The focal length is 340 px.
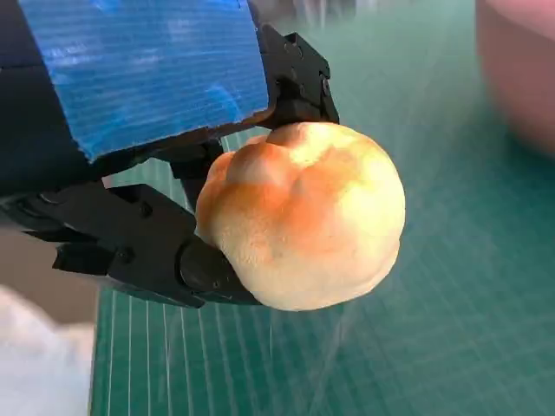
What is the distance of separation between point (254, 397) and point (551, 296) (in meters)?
0.15

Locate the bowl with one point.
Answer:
[519, 68]

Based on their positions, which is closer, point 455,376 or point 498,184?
point 455,376

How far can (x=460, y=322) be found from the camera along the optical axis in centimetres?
16.4

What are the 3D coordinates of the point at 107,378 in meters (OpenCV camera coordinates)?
(-0.086, 0.086, 0.171)

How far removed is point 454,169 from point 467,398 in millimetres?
146

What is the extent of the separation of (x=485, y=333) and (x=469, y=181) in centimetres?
10.4

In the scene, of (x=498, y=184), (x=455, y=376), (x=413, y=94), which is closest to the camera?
(x=455, y=376)

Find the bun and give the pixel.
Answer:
[303,217]

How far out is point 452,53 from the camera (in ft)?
1.12

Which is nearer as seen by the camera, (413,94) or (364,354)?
(364,354)

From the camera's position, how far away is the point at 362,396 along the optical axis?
15.0cm

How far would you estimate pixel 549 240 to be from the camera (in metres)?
0.19

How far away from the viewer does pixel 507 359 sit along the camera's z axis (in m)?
0.15

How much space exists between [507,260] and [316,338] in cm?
11.2

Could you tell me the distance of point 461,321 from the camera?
0.538 feet

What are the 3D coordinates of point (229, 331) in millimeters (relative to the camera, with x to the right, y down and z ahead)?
(-25, 64, 179)

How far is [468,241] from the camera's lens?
7.59 inches

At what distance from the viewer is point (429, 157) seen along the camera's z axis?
0.24 metres
